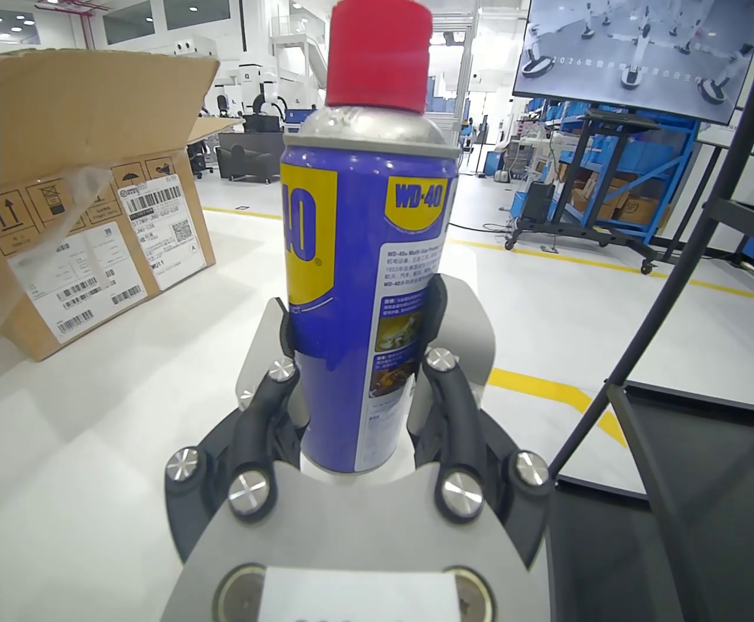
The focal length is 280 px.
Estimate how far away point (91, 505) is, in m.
0.168
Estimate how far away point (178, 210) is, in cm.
35.5
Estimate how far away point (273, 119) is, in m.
3.976
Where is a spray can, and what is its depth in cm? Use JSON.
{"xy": [364, 222], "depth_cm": 8.2}
